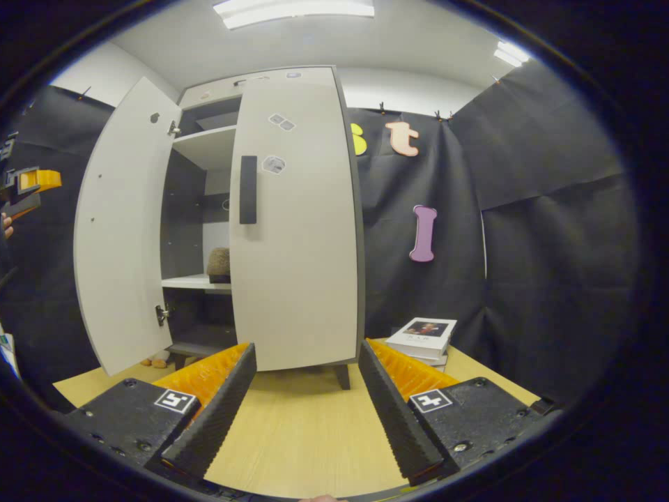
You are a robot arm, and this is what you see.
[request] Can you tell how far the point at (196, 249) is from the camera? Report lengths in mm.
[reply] 662 mm
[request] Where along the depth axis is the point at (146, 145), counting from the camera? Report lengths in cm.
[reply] 33.6 cm
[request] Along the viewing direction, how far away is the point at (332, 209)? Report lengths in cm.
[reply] 44.6 cm
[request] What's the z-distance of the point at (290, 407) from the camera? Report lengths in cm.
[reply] 36.7 cm
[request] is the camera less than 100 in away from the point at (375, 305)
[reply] Yes
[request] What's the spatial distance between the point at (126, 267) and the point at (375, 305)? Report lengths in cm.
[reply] 95.9 cm
